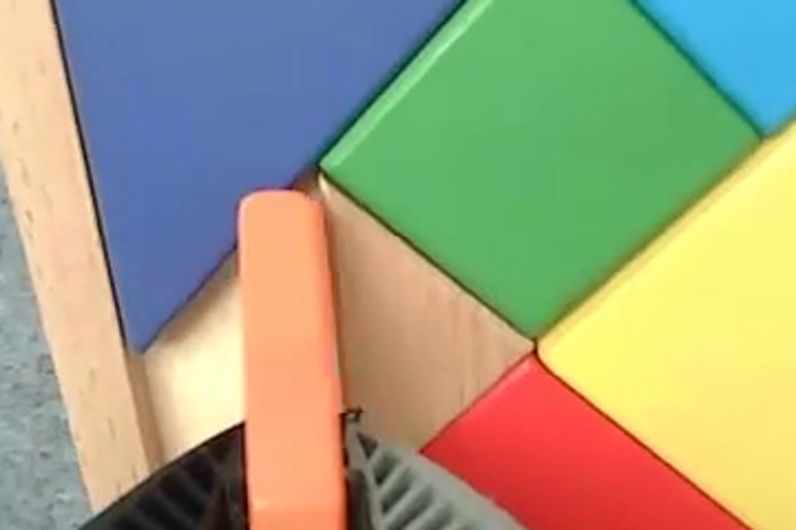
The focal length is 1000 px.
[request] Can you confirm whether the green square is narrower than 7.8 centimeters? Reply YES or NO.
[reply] YES
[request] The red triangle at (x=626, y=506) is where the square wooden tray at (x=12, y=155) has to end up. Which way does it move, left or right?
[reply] right
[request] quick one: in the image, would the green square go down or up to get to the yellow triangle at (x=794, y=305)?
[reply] down
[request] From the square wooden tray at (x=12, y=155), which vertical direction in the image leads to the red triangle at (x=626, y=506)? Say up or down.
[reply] down
